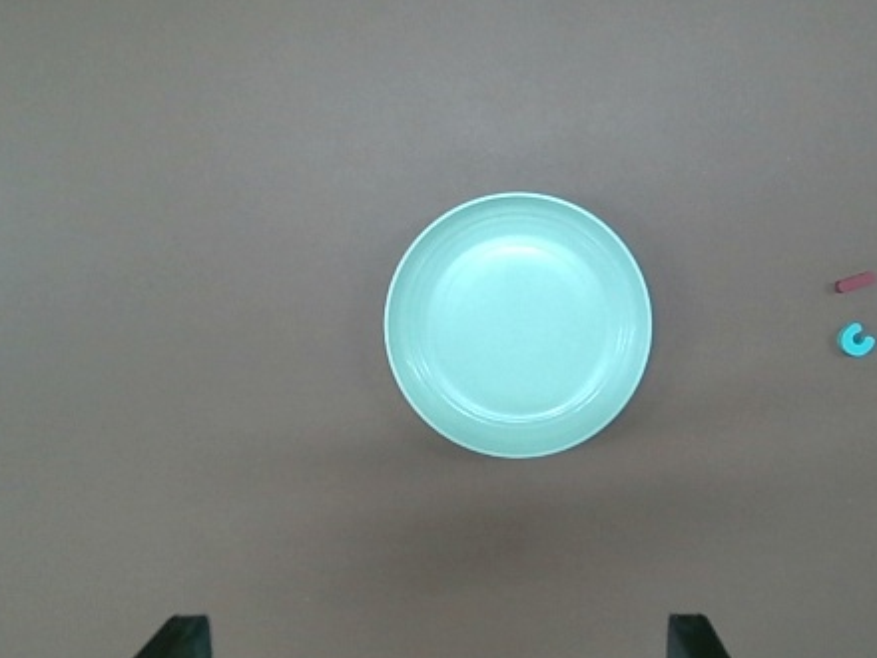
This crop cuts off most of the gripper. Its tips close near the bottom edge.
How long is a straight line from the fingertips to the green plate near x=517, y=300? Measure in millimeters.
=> About 434 mm
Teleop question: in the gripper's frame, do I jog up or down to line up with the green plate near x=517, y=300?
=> Up
